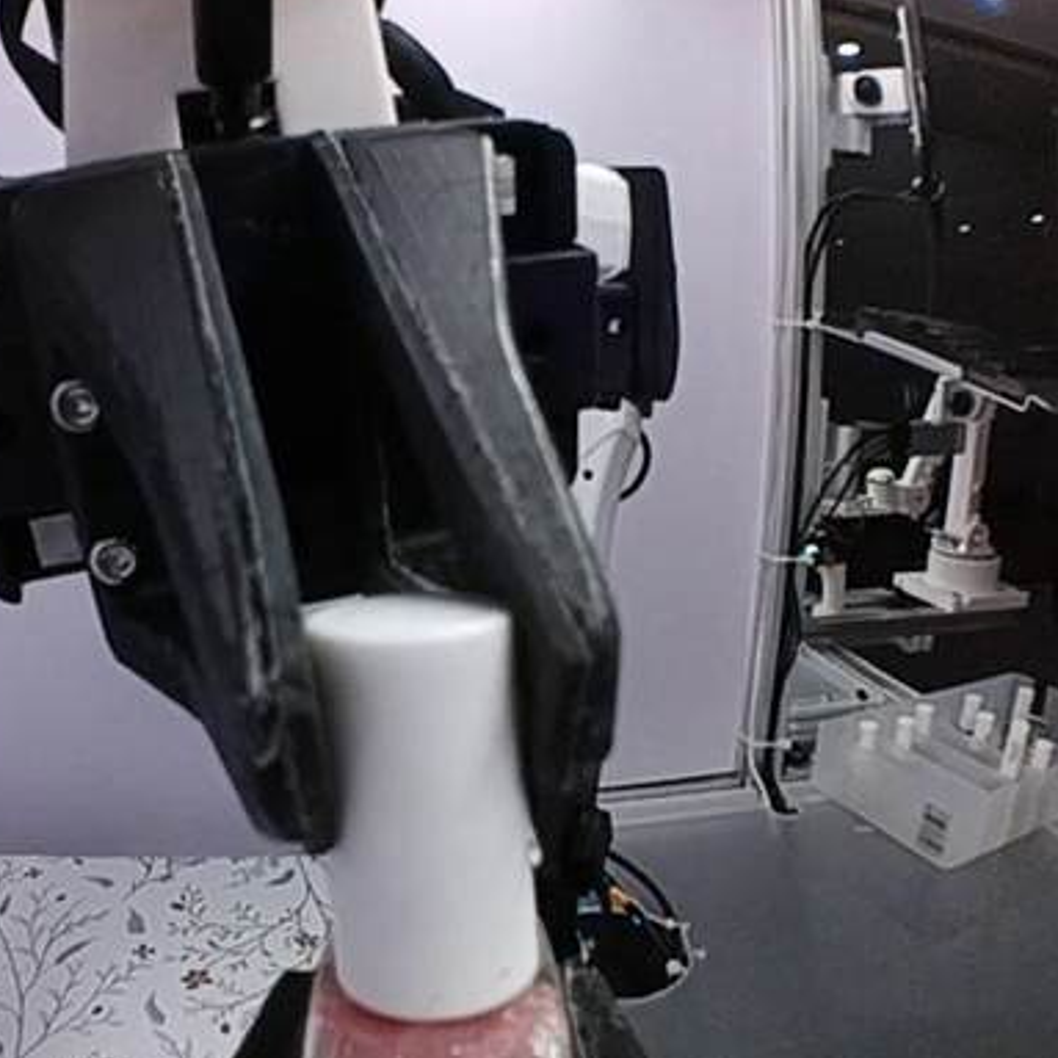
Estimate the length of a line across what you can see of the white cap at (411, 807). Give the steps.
Real size ~ 1.3 cm
Endpoints: (344, 813), (523, 798)
Size in the image = sqrt((523 - 344)**2 + (813 - 798)**2) = 180 px
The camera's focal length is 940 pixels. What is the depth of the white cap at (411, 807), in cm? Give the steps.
Distance = focal length * real size / size in the image = 940 * 1.3 / 180 = 6.8 cm
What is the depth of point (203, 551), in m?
0.067
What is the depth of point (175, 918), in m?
0.569
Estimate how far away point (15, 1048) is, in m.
0.429
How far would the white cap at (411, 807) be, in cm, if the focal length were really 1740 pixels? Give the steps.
Distance = focal length * real size / size in the image = 1740 * 1.3 / 180 = 12.6 cm
